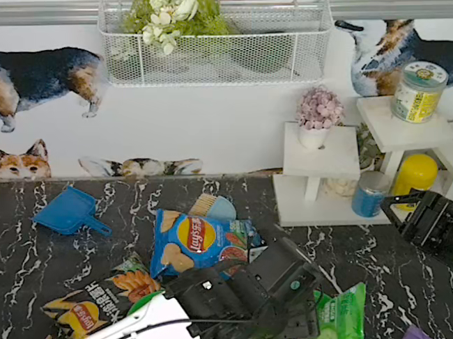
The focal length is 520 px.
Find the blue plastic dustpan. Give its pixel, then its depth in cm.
(73, 210), 119.7 cm
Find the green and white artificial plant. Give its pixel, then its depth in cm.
(177, 4), 79.2 cm
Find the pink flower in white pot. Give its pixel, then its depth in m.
(318, 108), 0.998 m
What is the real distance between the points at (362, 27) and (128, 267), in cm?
64.6
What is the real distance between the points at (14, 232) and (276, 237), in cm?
57.3
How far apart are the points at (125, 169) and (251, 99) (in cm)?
35.7
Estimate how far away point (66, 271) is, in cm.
108.4
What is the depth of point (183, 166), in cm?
125.8
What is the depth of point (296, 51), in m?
0.887
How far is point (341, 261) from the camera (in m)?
1.084
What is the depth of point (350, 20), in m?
1.001
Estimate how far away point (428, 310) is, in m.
1.008
